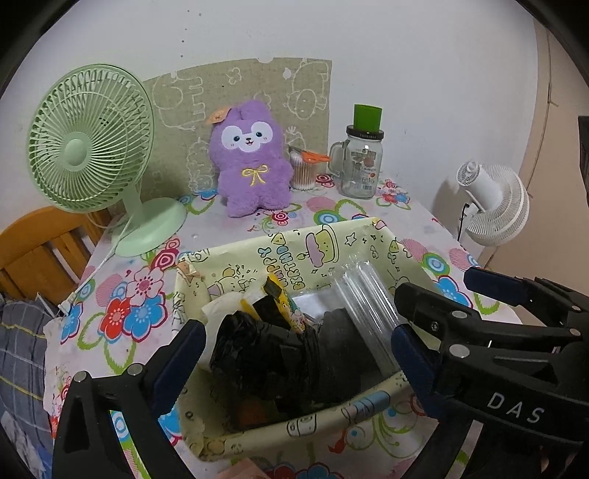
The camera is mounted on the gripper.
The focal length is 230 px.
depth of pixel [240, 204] 37cm.
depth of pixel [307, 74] 35cm.
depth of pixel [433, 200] 69cm.
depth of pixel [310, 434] 9cm.
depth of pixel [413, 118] 47cm.
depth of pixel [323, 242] 21cm.
